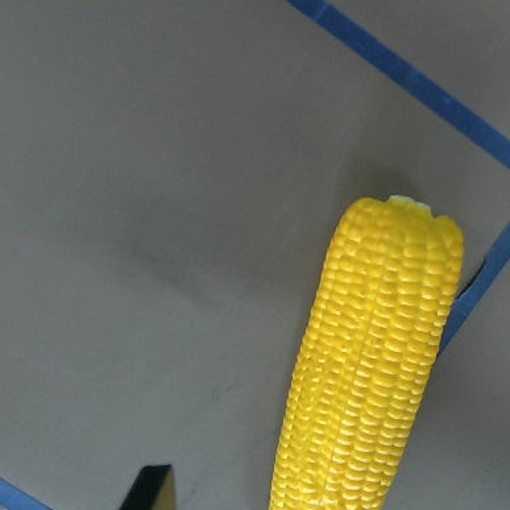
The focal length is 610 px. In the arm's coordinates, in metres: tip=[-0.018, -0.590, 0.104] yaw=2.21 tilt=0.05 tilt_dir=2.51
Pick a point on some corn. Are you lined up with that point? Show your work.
Corn: pixel (393, 261)
Where the gripper would land: (334, 403)
Gap right in the picture ≈ 0.021 m
Gap up in the picture ≈ 0.052 m
Picture right, in the arm's axes = (cos(yaw), sin(yaw)) = (cos(2.21), sin(2.21)) = (-0.597, 0.803)
Picture up, in the arm's axes = (-sin(yaw), cos(yaw)) = (-0.803, -0.597)
Move = gap right × picture right + gap up × picture up = 0.021 × (-0.597, 0.803) + 0.052 × (-0.803, -0.597) = (-0.054, -0.014) m
Goal = tip + move = (-0.018, -0.590) + (-0.054, -0.014) = (-0.072, -0.604) m
Length of the move = √((-0.054)² + (-0.014)²) = 0.056 m
Lined up (within 0.02 m)? 0.056 ≥ 0.02, so no
